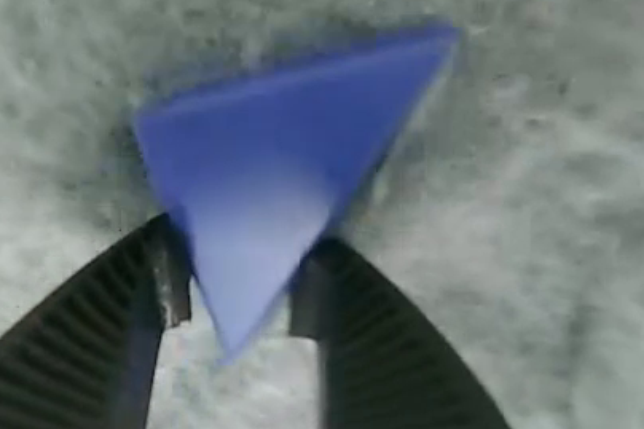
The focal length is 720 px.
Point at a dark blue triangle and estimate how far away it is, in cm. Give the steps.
Location: (257, 160)
Opposite edges: (196, 89), (349, 199)
Size in the image = sqrt((349 - 196)^2 + (199 - 89)^2) = 188 px
Physical size ≈ 2.7 cm
Depth = focal length * physical size / size in the image = 720 * 2.7 / 188 = 10.3 cm
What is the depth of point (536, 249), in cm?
10.5
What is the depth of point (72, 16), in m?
0.102
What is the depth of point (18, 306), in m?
0.124
